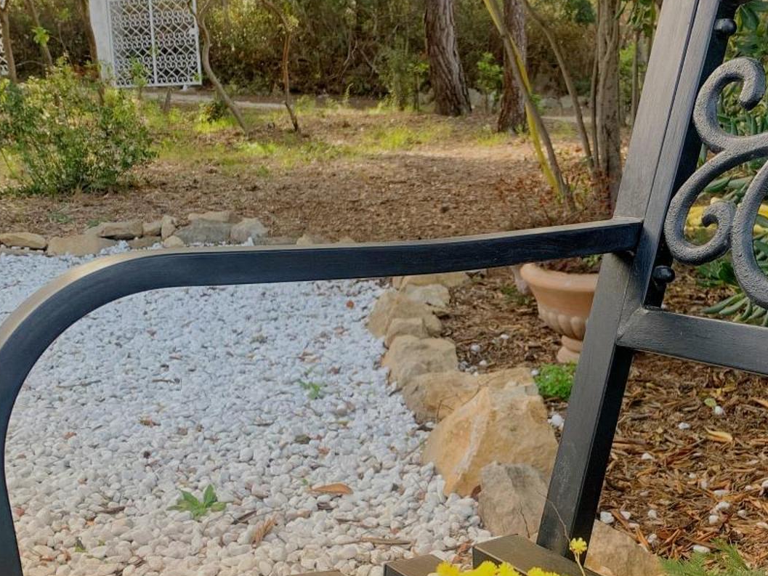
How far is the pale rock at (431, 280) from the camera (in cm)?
416.8
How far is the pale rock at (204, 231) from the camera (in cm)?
488.7
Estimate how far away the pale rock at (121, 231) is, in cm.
491.0
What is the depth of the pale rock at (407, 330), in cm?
355.5
